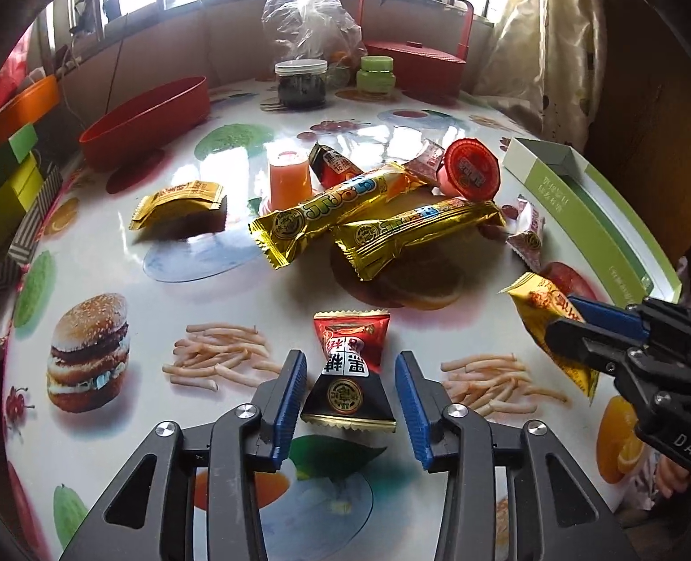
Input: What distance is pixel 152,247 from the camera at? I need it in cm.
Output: Close to 16.5 cm.
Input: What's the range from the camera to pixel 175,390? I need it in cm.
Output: Depth: 11.4 cm.
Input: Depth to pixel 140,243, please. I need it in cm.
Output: Its depth is about 16.7 cm.
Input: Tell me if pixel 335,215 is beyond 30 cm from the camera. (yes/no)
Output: no
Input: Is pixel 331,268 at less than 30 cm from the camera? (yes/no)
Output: yes
